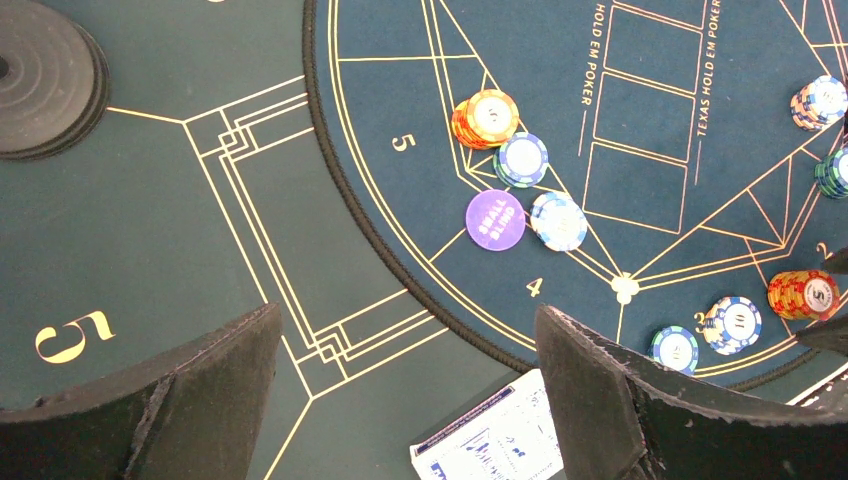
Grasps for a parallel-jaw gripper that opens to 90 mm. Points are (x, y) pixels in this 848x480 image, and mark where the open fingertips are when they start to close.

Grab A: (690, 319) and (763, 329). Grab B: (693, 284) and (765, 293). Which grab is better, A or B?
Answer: A

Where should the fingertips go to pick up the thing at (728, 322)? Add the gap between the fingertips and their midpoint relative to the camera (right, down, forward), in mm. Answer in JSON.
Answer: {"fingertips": [[686, 310], [768, 335]], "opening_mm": 79, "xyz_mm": [246, 66, 352]}

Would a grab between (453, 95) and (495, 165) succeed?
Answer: Yes

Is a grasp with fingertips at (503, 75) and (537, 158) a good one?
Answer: No

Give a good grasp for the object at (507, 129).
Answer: [[446, 98], [515, 151]]

